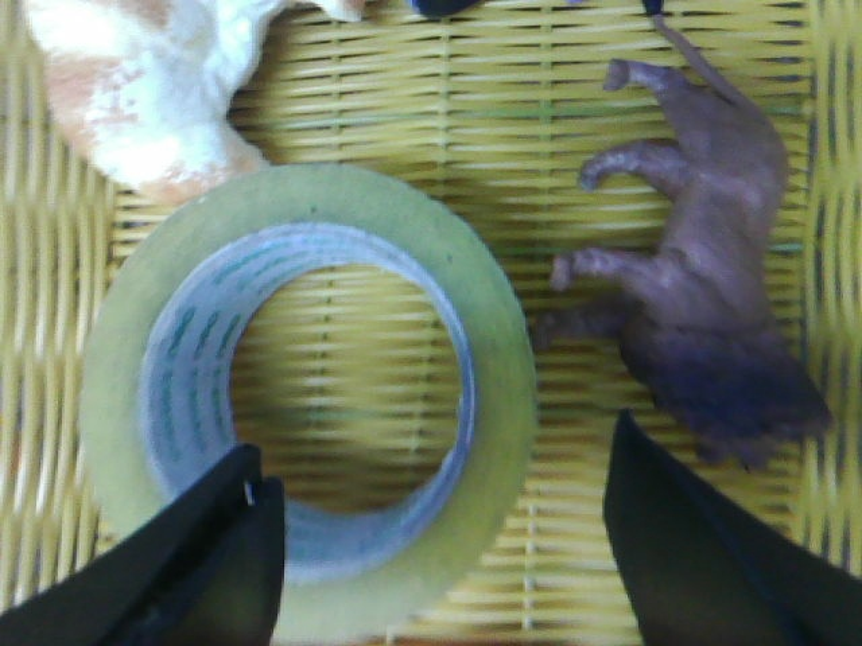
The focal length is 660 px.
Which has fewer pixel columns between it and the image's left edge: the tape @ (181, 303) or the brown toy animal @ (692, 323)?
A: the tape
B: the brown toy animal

A

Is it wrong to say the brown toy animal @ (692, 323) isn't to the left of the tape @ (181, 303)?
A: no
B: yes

A

